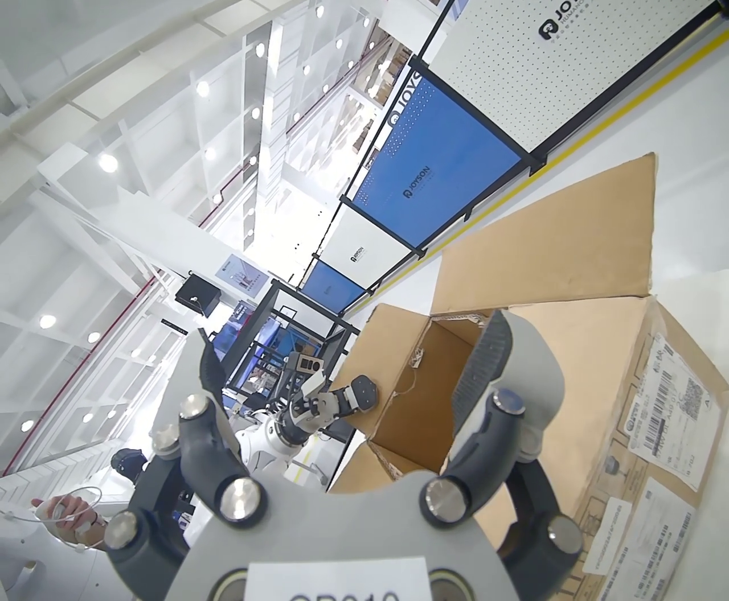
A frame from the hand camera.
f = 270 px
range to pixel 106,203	323.4 cm
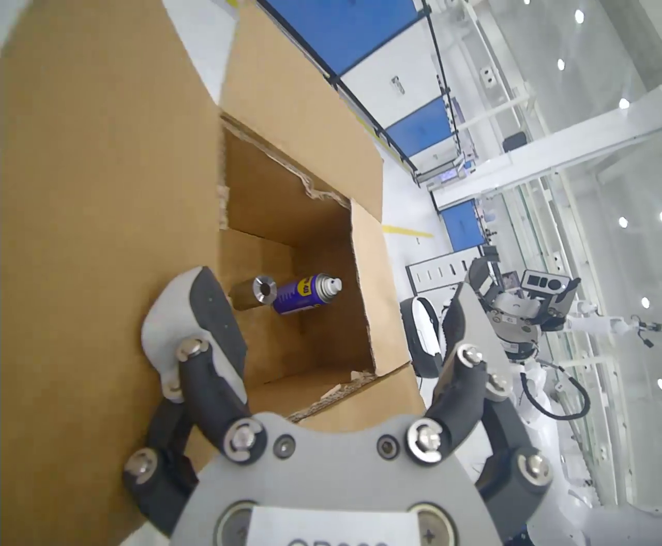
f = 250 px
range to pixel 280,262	41.9 cm
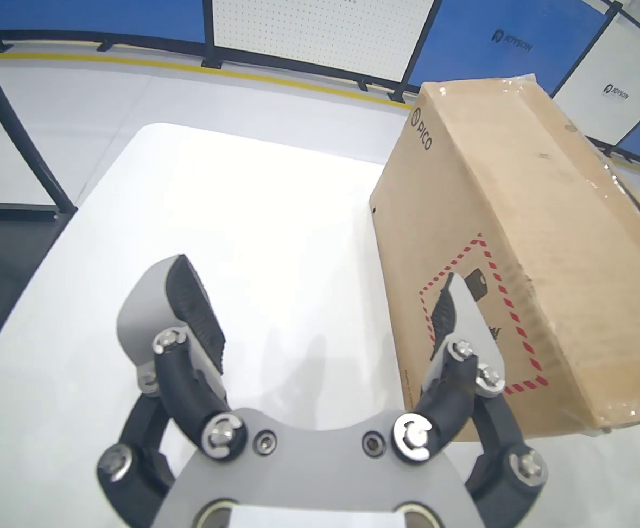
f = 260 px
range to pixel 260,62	183.9 cm
